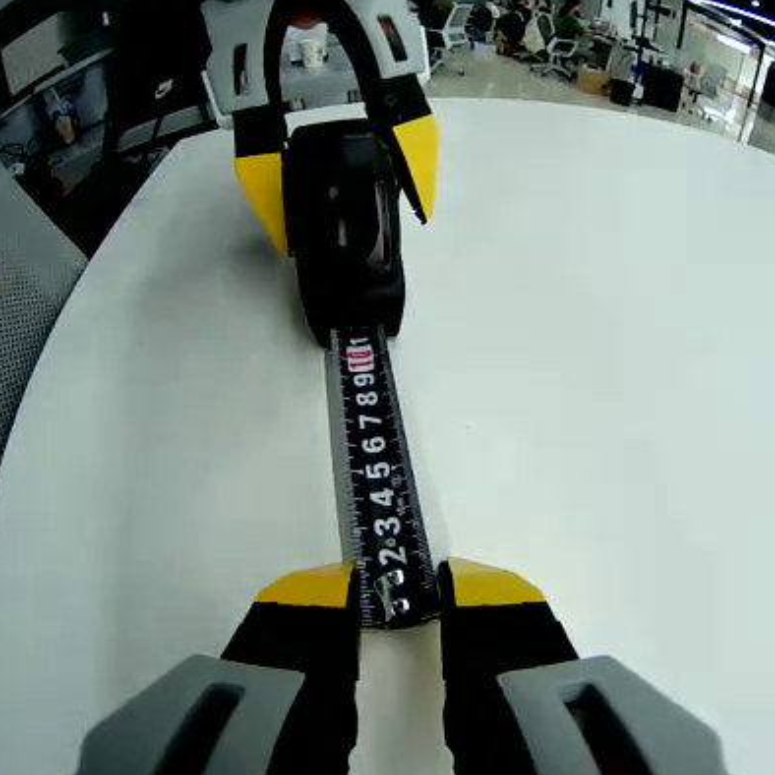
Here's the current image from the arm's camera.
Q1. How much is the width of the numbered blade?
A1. Something like 0.9 inches.

